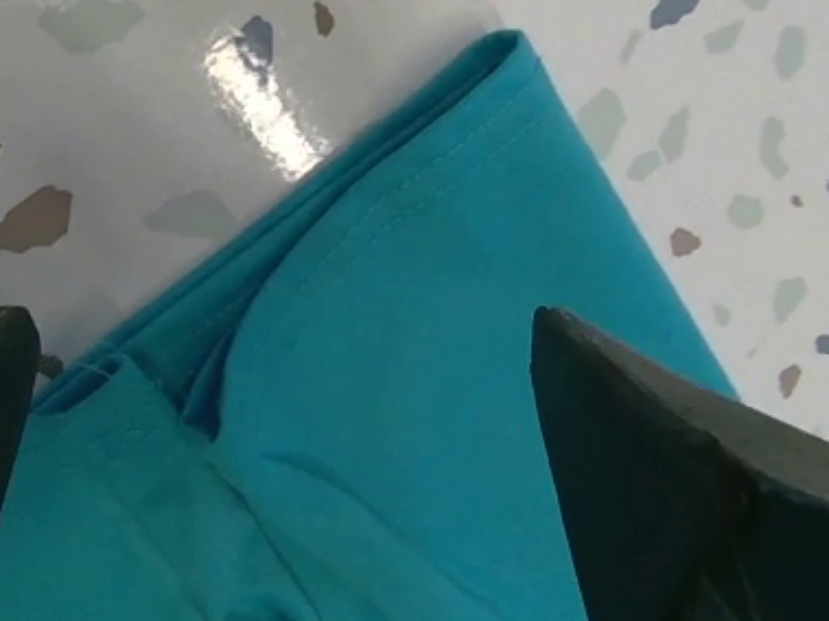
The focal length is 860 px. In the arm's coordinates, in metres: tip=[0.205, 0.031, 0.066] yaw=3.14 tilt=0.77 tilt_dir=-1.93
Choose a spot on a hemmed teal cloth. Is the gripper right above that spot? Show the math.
Hemmed teal cloth: at (281, 497)
Going straight down, the gripper lands at: (214, 261)
Gap right in the image ≈ 0.015 m
Gap up in the image ≈ -0.060 m
Image right, in the arm's axes = (cos(yaw), sin(yaw)) = (cos(3.14), sin(3.14)) = (-1.000, 0.002)
Image up, in the arm's axes = (-sin(yaw), cos(yaw)) = (-0.002, -1.000)
Move = gap right × image right + gap up × image up = 0.015 × (-1.000, 0.002) + (-0.060) × (-0.002, -1.000) = (-0.015, 0.060) m
New position = tip + move = (0.205, 0.031) + (-0.015, 0.060) = (0.190, 0.091) m
Length of the move = √((-0.015)² + 0.060²) = 0.062 m
Lined up (within 0.02 m)? 0.062 ≥ 0.02, so no
